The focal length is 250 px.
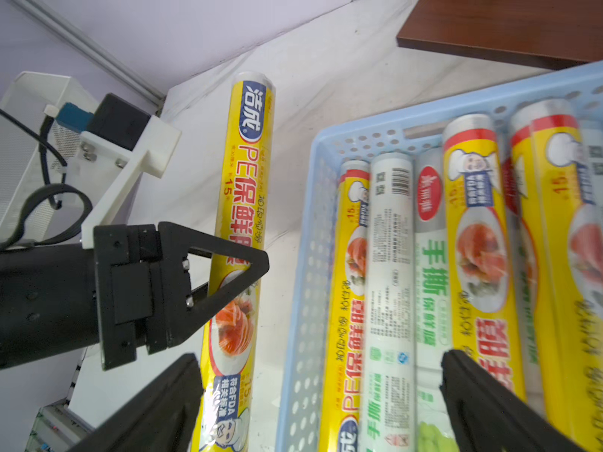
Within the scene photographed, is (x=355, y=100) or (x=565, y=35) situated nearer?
(x=565, y=35)

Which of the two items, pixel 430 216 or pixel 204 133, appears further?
pixel 204 133

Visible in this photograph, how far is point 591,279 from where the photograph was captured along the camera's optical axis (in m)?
0.14

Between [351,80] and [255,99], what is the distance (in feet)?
0.71

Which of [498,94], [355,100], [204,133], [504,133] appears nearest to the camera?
[498,94]

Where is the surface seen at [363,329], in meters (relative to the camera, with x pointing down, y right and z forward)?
(0.091, 0.060, 0.240)

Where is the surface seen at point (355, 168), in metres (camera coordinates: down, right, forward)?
(-0.063, 0.064, 0.292)

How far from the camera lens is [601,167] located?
17.4cm

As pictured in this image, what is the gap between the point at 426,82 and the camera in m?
0.32

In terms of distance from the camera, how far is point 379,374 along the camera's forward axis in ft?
0.70

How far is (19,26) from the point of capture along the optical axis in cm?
56.3

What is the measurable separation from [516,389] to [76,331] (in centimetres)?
26.1

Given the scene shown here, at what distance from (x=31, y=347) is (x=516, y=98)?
13.87 inches

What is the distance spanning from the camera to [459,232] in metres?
0.18

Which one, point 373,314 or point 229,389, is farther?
point 373,314

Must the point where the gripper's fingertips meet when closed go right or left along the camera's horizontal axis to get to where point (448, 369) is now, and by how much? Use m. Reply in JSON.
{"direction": "right", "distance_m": 0.043}

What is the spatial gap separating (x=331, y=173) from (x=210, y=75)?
1.635ft

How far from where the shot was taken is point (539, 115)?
0.573 ft

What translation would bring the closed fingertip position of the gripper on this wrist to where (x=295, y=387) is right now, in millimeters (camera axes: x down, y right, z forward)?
(83, -12, 130)

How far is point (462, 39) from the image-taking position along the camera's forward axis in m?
0.29

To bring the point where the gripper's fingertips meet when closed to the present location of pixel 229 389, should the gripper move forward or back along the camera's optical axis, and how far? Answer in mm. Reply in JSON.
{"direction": "forward", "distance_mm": 102}

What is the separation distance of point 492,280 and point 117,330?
22.8 cm

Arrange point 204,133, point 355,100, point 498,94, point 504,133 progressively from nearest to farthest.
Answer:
point 498,94 → point 504,133 → point 355,100 → point 204,133

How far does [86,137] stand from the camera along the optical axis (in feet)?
0.57

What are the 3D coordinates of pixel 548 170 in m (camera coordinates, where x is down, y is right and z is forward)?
(-0.036, 0.172, 0.163)

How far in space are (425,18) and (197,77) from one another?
0.55 metres

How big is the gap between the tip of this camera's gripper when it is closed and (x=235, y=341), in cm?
12.7
